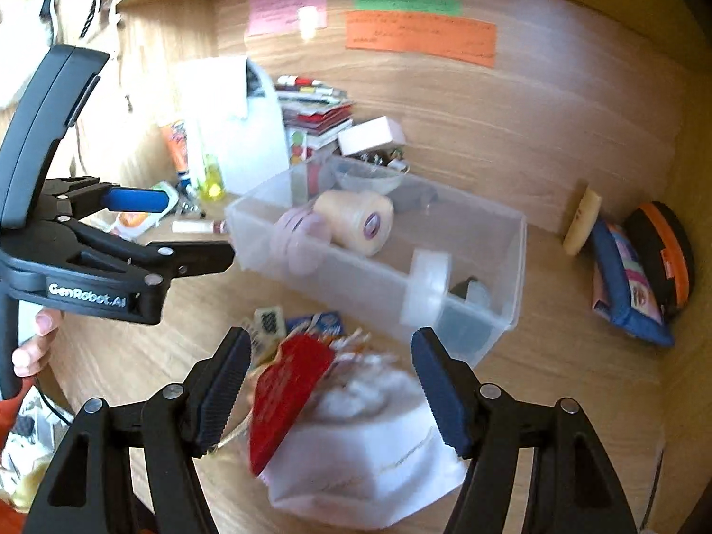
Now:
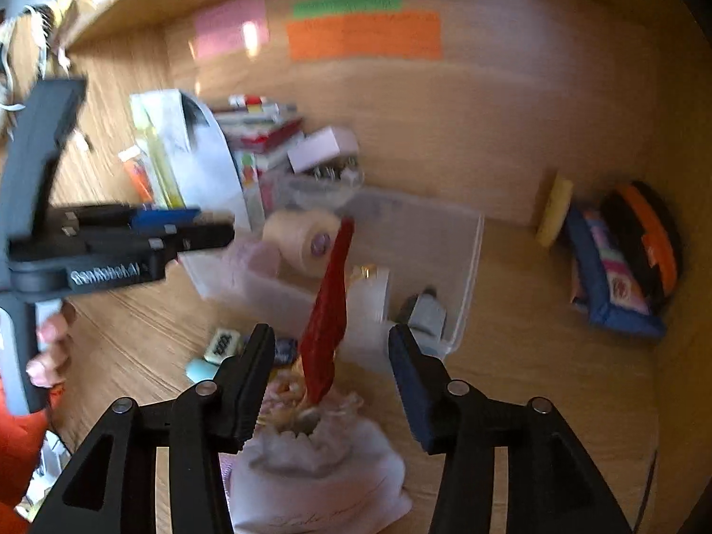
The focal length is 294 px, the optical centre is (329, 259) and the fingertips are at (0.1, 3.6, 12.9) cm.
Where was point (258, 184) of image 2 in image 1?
[306, 163]
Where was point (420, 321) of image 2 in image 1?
[474, 303]
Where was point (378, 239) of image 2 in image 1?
[424, 226]
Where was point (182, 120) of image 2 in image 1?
[243, 88]
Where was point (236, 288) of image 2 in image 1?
[287, 259]
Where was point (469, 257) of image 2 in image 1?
[514, 251]
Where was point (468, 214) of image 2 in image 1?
[510, 213]
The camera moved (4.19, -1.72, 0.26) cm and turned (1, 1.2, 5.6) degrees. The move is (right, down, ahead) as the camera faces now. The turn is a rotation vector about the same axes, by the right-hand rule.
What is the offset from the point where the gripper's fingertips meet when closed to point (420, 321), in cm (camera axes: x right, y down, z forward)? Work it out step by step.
Match in image 1: (474, 303)
Lens distortion: too large to triangulate
Depth ≈ 21.0 cm
Right of the camera ≈ 6.9 cm
Down from the camera ≈ 4.6 cm
Offset = (right, down, depth) - fingertips = (6.9, 4.6, 21.0) - (0.1, 3.6, 12.9) = (6.8, 1.0, 8.1) cm
Between the fingers? no
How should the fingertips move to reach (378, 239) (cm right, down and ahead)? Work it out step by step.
Match in image 1: (424, 226)
Lens distortion: too large to triangulate
Depth ≈ 33.6 cm
Right of the camera ≈ 5.7 cm
Down from the camera ≈ -2.4 cm
Offset = (right, down, depth) - fingertips = (5.7, -2.4, 33.6) - (0.1, 3.6, 12.9) = (5.6, -6.0, 20.7) cm
Between the fingers? no
